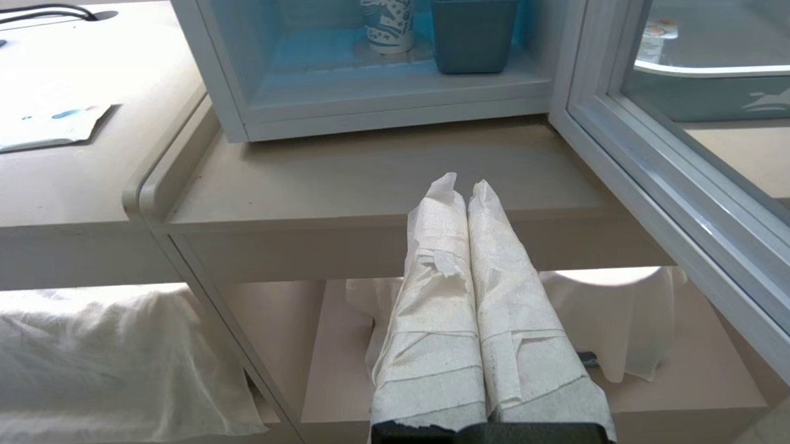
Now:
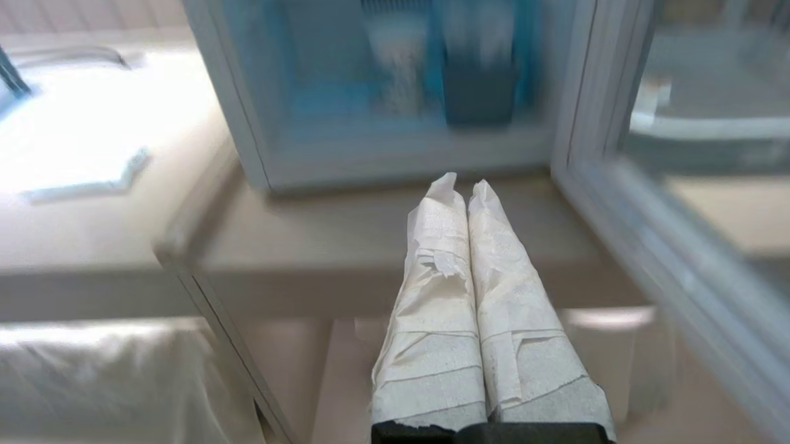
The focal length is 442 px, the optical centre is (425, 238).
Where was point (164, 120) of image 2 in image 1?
[135, 74]
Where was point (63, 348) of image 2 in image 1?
[41, 318]
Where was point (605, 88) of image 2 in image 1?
[612, 19]
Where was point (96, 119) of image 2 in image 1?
[60, 74]
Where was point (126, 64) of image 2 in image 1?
[97, 19]
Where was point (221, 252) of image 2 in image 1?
[198, 208]
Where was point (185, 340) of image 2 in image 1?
[169, 308]
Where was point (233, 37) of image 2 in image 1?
out of view
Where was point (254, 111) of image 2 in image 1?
[228, 53]
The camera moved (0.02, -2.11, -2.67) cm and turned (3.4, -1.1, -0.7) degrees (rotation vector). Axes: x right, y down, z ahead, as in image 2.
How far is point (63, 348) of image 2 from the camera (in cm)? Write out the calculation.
In image 1: (41, 318)
Lens distortion: small
Without the rotation = (41, 318) rotated by (-3.4, 1.1, 0.7) degrees = (50, 339)
Shift in x = 50 - 63 = -13 px
Pixels from centre = 50 - 425 = -375 px
Depth = (focal length * move right - pixels from centre * move ahead) / shift = (442 * 0.02 - (-375) * (-2.67)) / (-13) = (8.84 - 1001.25) / (-13) = -992.41 / (-13) = 76.3 cm
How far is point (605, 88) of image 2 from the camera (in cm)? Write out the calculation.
In image 1: (612, 19)
Lens distortion: small
Without the rotation = (612, 19) rotated by (-3.4, 1.1, 0.7) degrees = (619, 51)
Shift in y = 51 - 88 = -37 px
Pixels from centre = 51 - 238 = -187 px
Depth = (focal length * move down - pixels from centre * move ahead) / shift = (442 * (-2.11) - (-187) * (-2.67)) / (-37) = (-932.62 - 499.29) / (-37) = -1431.91 / (-37) = 38.7 cm
